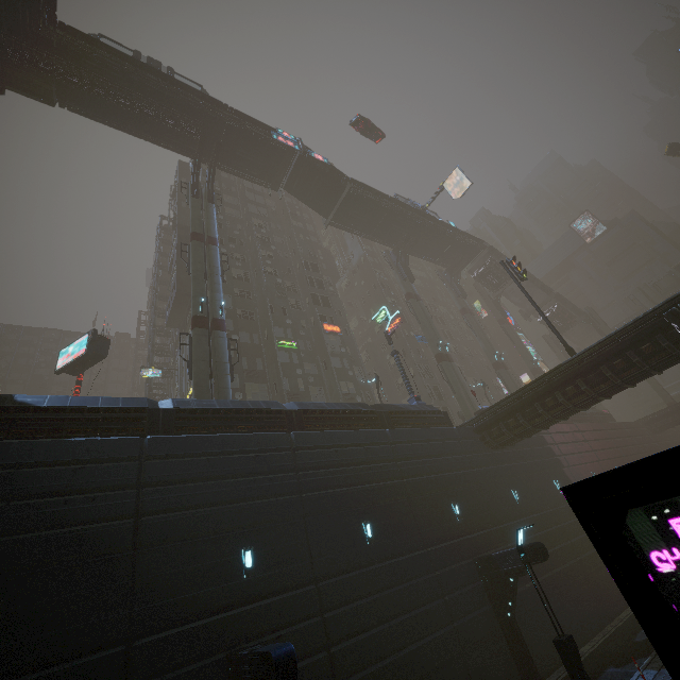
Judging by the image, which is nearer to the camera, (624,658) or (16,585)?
(16,585)

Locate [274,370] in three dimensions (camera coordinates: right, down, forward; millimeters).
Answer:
(-5910, 2739, 30750)

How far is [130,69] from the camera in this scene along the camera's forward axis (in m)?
26.6

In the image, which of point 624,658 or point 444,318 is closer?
point 624,658

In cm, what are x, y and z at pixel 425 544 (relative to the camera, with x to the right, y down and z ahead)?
(409, 978, 1625)

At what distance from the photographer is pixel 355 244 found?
55938 mm

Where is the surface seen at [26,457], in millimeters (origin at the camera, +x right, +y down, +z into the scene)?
(-9739, 3642, 10547)

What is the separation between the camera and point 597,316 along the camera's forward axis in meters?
53.5

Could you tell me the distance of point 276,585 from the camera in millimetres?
12094

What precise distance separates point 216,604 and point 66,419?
8.24m

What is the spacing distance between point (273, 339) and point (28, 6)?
92.4 feet

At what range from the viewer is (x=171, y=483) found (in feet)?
40.4

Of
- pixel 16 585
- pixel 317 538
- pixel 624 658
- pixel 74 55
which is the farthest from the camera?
pixel 74 55

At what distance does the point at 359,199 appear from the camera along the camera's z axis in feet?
122

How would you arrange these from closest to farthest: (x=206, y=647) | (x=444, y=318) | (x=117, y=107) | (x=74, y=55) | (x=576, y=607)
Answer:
1. (x=206, y=647)
2. (x=576, y=607)
3. (x=74, y=55)
4. (x=117, y=107)
5. (x=444, y=318)

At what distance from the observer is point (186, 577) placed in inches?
431

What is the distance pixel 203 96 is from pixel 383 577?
1463 inches

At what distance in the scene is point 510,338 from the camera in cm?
5012

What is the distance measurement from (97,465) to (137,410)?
2632mm

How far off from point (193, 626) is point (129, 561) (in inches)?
109

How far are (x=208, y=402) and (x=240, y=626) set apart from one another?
27.7 feet

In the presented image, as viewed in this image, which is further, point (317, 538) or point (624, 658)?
point (624, 658)

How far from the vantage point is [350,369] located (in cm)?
3572
